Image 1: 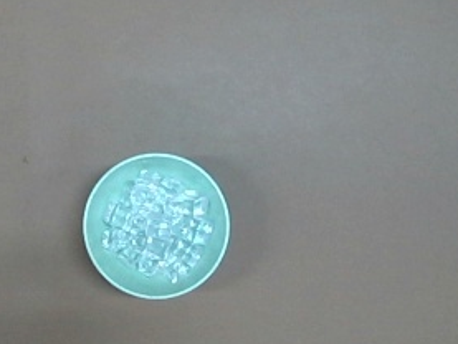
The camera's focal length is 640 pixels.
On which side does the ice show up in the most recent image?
left
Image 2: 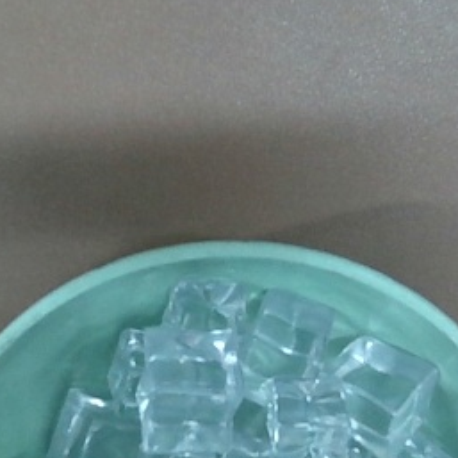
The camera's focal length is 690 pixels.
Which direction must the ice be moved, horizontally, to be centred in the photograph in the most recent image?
left
